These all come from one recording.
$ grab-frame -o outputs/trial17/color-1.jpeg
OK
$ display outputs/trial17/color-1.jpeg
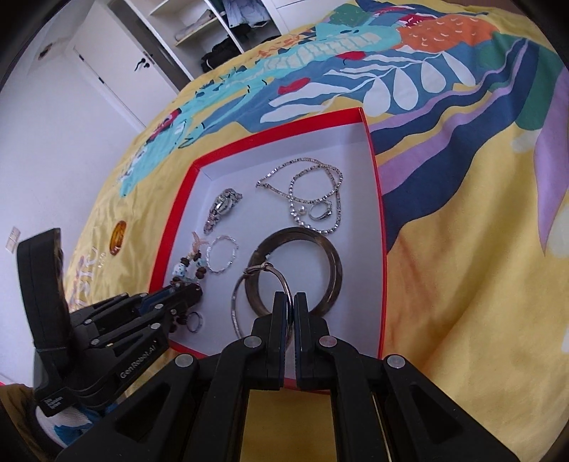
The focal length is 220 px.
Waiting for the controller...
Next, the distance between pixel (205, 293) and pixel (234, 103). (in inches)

15.1

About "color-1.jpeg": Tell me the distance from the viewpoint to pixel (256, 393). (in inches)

5.0

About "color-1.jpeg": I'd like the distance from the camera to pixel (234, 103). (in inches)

14.8

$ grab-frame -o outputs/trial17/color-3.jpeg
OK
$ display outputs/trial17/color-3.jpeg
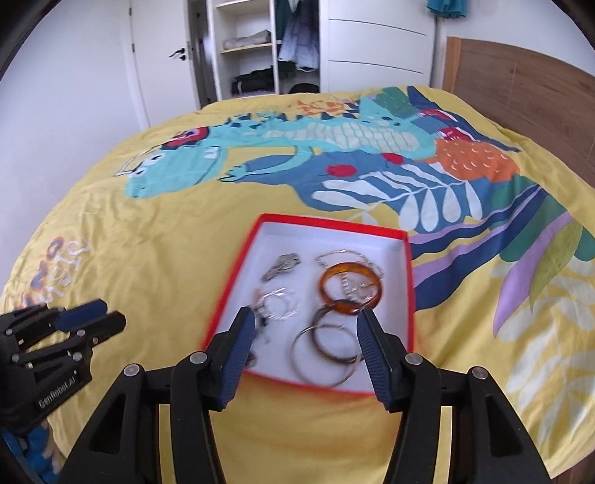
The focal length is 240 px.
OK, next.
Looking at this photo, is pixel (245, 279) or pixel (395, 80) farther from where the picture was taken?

pixel (395, 80)

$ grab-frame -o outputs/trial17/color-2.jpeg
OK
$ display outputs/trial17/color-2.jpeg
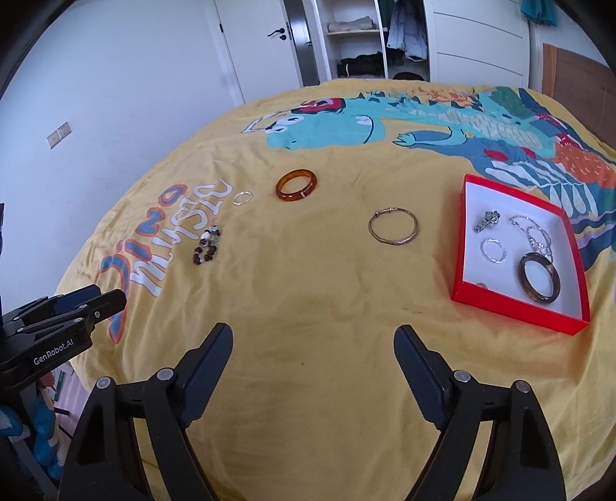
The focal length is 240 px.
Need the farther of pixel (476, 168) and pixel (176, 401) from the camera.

pixel (476, 168)

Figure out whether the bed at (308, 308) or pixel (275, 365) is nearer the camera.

pixel (275, 365)

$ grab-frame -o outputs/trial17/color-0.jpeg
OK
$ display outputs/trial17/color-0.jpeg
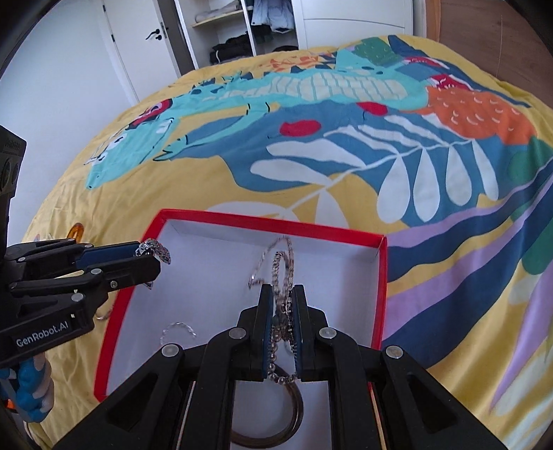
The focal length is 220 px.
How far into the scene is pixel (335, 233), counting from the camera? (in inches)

5.9

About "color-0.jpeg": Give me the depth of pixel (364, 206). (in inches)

7.7

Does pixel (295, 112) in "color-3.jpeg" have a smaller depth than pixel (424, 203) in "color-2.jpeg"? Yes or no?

no

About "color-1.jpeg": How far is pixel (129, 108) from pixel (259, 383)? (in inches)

105.0

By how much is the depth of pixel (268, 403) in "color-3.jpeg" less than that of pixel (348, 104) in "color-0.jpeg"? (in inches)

5.3

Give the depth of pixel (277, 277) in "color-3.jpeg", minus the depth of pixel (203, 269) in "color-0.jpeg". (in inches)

4.2

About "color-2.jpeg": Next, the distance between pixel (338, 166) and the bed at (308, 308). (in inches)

11.2

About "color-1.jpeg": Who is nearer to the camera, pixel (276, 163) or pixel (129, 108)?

pixel (276, 163)

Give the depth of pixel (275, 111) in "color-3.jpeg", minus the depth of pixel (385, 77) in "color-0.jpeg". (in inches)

15.9

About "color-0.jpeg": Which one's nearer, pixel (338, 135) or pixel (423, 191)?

pixel (423, 191)

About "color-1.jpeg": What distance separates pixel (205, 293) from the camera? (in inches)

7.5

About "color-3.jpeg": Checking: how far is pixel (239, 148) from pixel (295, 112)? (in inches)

13.9

